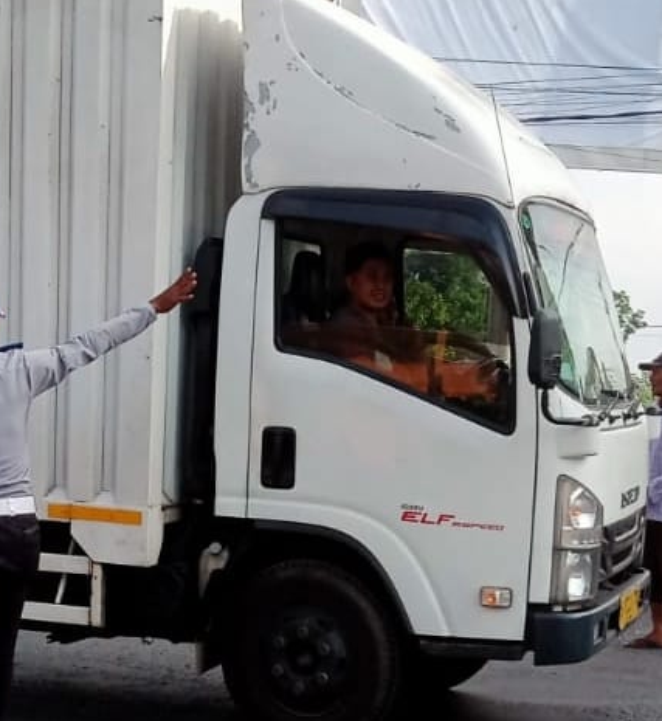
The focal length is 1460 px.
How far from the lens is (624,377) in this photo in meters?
6.44

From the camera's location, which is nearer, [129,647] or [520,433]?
[520,433]

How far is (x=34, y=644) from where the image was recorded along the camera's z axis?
316 inches

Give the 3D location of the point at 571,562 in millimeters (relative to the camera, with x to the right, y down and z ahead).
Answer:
(885, 740, 5436)

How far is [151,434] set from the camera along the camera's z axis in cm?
559

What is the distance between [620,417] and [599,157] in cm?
1608

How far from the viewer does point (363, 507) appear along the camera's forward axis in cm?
555

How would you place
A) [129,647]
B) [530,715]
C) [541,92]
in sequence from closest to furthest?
[530,715], [129,647], [541,92]

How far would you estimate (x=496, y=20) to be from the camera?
21859 millimetres

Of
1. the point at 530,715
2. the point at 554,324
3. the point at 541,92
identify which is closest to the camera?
the point at 554,324

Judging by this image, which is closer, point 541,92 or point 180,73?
point 180,73

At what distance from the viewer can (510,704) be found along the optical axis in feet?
22.9

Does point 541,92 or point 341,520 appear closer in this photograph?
point 341,520

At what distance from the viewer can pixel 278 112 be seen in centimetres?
569

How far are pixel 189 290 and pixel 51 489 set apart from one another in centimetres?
103

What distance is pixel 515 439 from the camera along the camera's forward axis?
17.7ft

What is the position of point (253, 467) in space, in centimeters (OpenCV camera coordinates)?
(-30, 41, 565)

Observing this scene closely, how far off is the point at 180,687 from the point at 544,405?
272 centimetres

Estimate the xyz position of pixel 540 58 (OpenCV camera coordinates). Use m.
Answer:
(3.16, -4.56, 21.85)

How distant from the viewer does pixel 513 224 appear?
5483mm

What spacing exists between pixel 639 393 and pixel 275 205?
6.64 ft

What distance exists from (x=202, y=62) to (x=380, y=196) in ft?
3.16

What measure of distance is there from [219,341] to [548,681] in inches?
119
